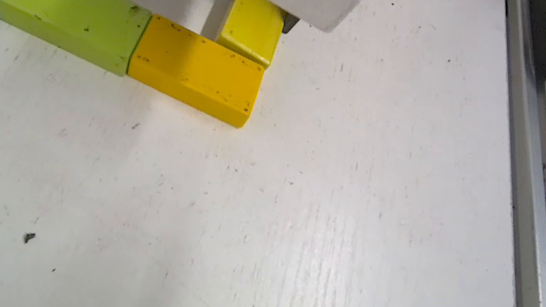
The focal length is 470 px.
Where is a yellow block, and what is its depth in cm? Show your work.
Location: (178, 63)
Edge pixels: (139, 42), (255, 100)
Span in the image = sqrt((255 - 139)^2 + (100 - 42)^2) = 130 px
Real span: about 5.9 cm
Depth = focal length * real span / span in the image = 470 * 5.9 / 130 = 21.3 cm
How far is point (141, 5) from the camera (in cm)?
24.3
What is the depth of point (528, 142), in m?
0.287
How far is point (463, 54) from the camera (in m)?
0.306
